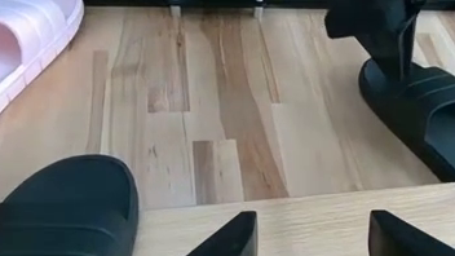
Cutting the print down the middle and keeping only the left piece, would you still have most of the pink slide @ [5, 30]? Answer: yes
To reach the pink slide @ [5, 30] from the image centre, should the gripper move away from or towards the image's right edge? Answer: away from
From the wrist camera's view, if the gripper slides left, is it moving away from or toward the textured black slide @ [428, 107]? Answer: away from
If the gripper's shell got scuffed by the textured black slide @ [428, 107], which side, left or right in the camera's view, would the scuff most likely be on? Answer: right
